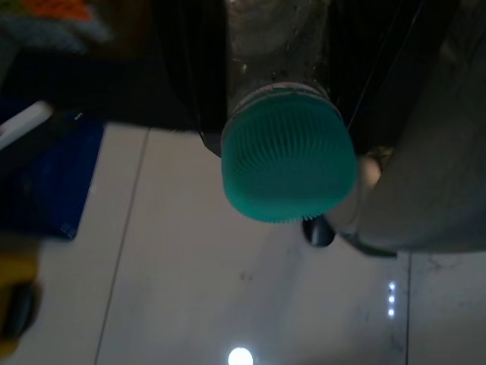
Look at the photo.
The physical width of the green ribbed cap comes out to 0.029 metres.
